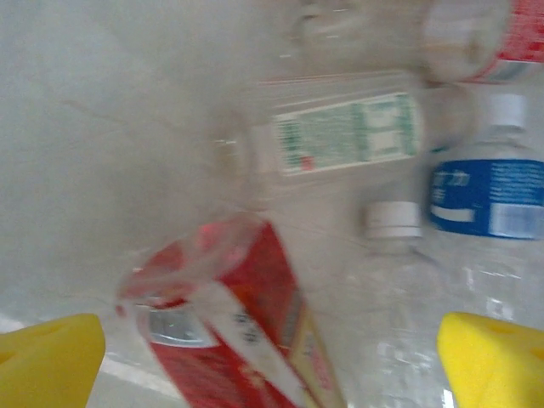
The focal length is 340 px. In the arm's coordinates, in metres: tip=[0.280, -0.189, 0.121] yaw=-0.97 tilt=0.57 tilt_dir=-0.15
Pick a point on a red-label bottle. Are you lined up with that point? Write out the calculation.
Red-label bottle: pixel (246, 331)
Where the gripper would land: (239, 302)
Gap right in the image ≈ 0.002 m
Gap up in the image ≈ -0.011 m
Image right, in the arm's axes = (cos(yaw), sin(yaw)) = (cos(-0.97), sin(-0.97)) = (0.565, -0.825)
Image up, in the arm's axes = (-sin(yaw), cos(yaw)) = (0.825, 0.565)
Move = gap right * image right + gap up * image up = 0.002 * (0.565, -0.825) + (-0.011) * (0.825, 0.565) = (-0.008, -0.008) m
Goal = tip + move = (0.280, -0.189) + (-0.008, -0.008) = (0.272, -0.197) m
Length of the move = sqrt((-0.008)^2 + (-0.008)^2) = 0.011 m
Lined up (within 0.02 m)? 0.011 < 0.02, so yes
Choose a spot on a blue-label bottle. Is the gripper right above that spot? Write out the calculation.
Blue-label bottle: pixel (488, 197)
Where the gripper would land: (239, 302)
Gap right in the image ≈ 0.160 m
Gap up in the image ≈ 0.033 m
Image right, in the arm's axes = (cos(yaw), sin(yaw)) = (cos(-0.97), sin(-0.97)) = (0.565, -0.825)
Image up, in the arm's axes = (-sin(yaw), cos(yaw)) = (0.825, 0.565)
Move = gap right * image right + gap up * image up = 0.160 * (0.565, -0.825) + 0.033 * (0.825, 0.565) = (0.118, -0.113) m
Goal = tip + move = (0.280, -0.189) + (0.118, -0.113) = (0.398, -0.302) m
Length of the move = sqrt(0.118^2 + (-0.113)^2) = 0.163 m
Lined up (within 0.02 m)? 0.163 >= 0.02, so no
